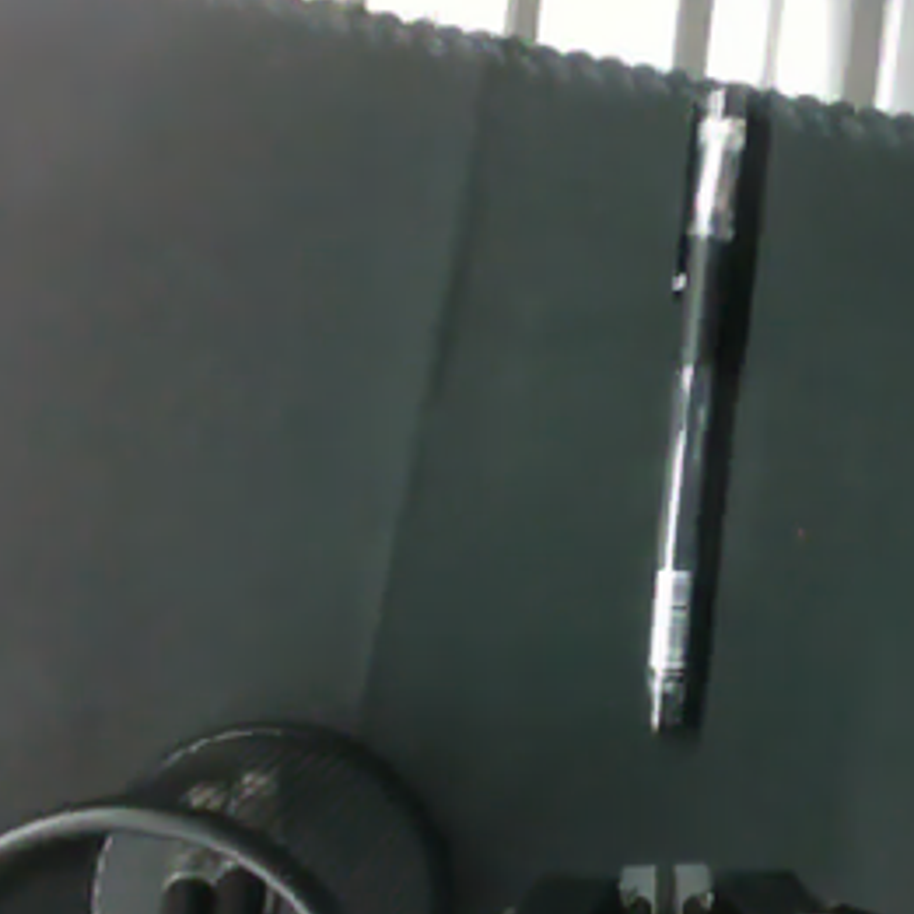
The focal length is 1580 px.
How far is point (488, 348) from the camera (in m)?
0.365
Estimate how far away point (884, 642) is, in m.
0.363
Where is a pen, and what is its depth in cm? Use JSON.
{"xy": [688, 418], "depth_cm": 36.5}
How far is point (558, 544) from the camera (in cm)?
36.3
